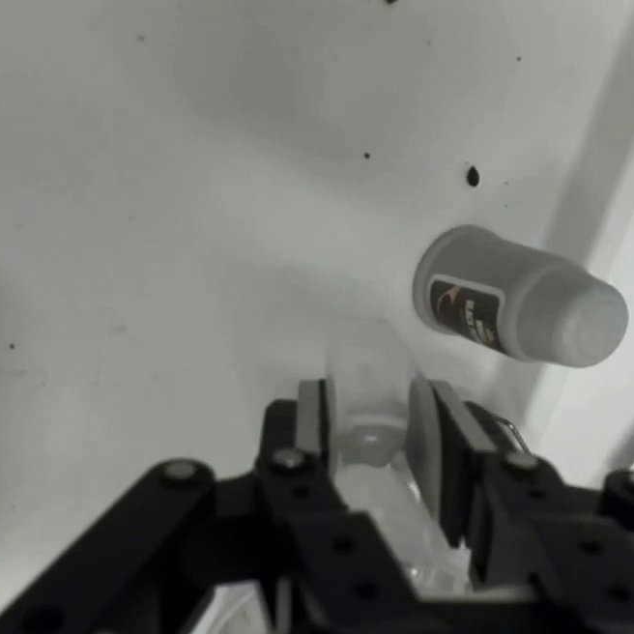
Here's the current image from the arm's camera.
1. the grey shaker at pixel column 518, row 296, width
~1.5 in.
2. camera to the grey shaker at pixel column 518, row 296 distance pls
~9.0 in.
